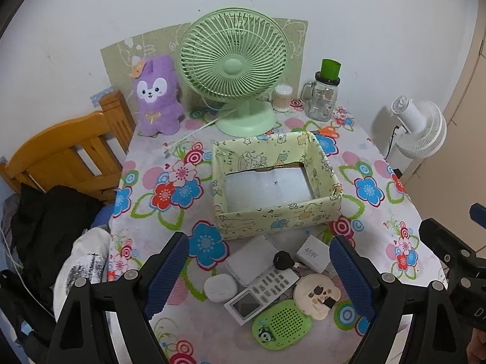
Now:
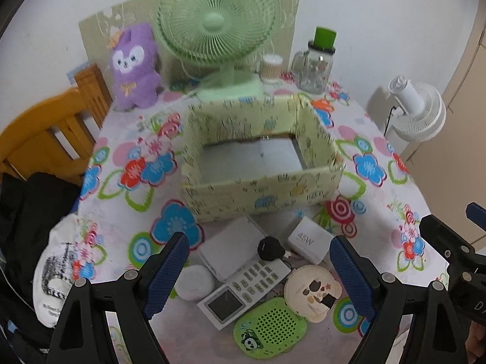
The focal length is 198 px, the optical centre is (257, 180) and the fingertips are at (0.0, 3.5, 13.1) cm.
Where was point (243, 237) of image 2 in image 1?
[261, 251]
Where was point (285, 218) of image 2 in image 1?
[295, 236]
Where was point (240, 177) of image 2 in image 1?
[259, 206]
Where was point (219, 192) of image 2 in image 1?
[244, 218]
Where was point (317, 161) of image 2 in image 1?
[321, 189]
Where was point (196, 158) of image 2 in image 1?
[223, 187]
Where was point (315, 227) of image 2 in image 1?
[319, 243]
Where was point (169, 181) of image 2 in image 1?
[197, 205]
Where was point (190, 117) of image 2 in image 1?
[216, 153]
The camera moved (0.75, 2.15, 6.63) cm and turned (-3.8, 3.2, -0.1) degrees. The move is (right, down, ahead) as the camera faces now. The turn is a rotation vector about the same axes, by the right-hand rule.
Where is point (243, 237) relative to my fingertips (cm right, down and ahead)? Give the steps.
Same point in image 1: (261, 251)
Lens distortion: small
Without the rotation = (261, 251) rotated by (3.8, -3.2, 0.1) degrees = (250, 237)
Disparity in x = 250 - 243 = 7 px, too small to triangulate
Depth ≈ 24.6 cm
Right of the camera ≈ -1.9 cm
Down from the camera ≈ 7.3 cm
Offset = (right, down, depth) - fingertips = (-1.9, 7.3, 24.6) - (0.0, 3.5, 13.1) = (-1.9, 3.8, 11.5) cm
Between the fingers? no
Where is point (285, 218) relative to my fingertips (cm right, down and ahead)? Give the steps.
Same point in image 1: (295, 236)
Lens distortion: small
Without the rotation = (295, 236) rotated by (3.8, -3.2, 0.1) degrees = (283, 222)
Disparity in y = 222 - 218 = 4 px, too small to triangulate
Depth ≈ 29.3 cm
Right of the camera = (x - centre x) * depth / focal length = (285 - 257) * 29.3 / 198 = 4.1 cm
Down from the camera = (y - centre y) * depth / focal length = (218 - 180) * 29.3 / 198 = 5.6 cm
Offset = (right, down, depth) - fingertips = (4.1, 5.6, 29.3) - (0.0, 3.5, 13.1) = (4.1, 2.1, 16.2) cm
Between the fingers? no
